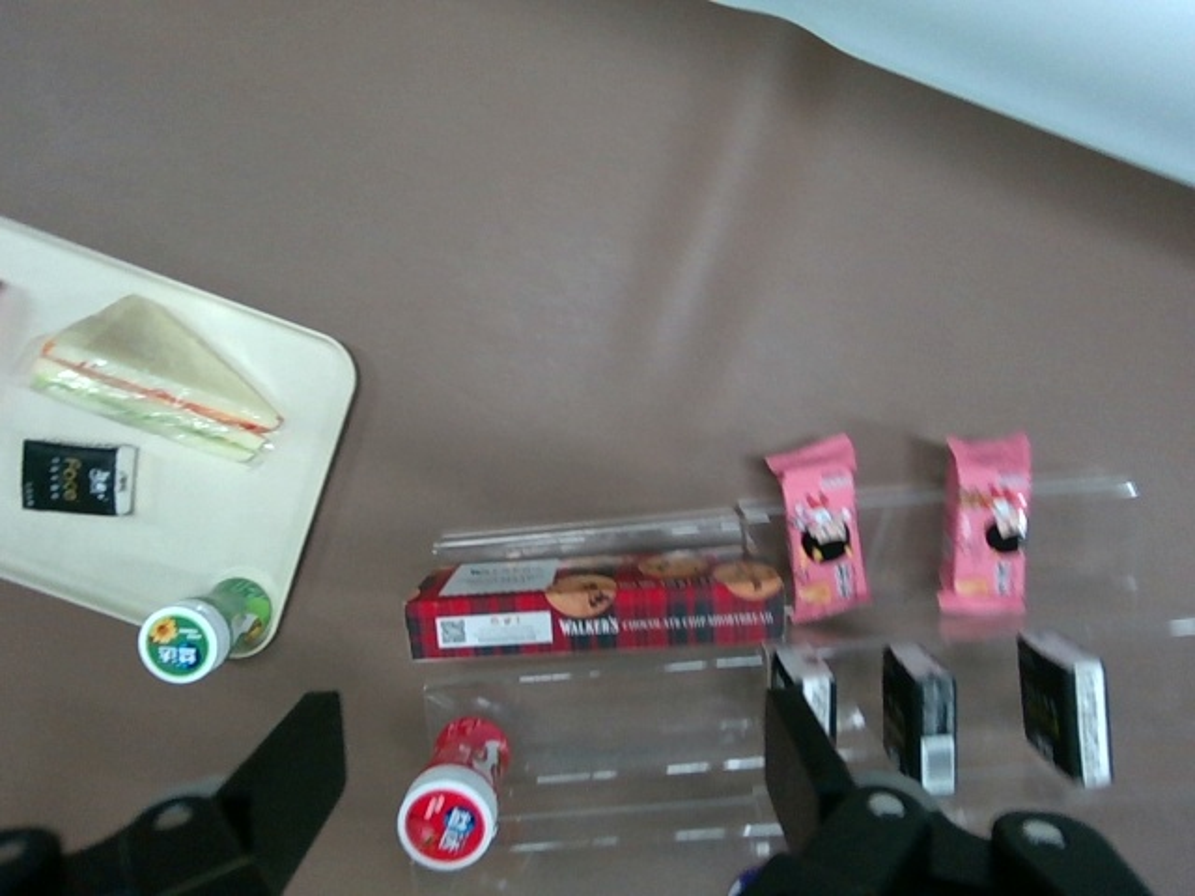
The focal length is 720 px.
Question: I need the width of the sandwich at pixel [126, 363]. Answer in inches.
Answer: 3.5 in.

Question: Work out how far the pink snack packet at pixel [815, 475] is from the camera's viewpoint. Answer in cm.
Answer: 49.0 cm.

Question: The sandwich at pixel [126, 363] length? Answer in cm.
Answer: 16.9 cm.

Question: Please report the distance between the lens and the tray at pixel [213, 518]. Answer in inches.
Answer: 22.2 in.

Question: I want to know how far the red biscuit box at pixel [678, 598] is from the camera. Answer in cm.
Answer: 45.3 cm.

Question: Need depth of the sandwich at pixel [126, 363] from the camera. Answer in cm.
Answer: 54.6 cm.

